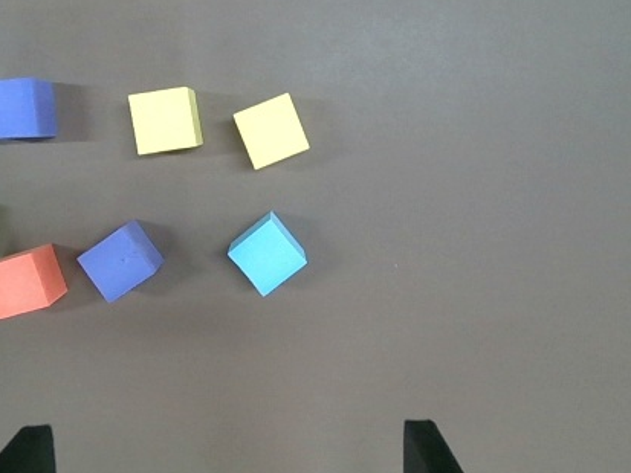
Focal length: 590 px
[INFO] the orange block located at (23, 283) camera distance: 62.7 centimetres
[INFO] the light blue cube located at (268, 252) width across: 6.3 centimetres
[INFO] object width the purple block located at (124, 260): 7.2 centimetres
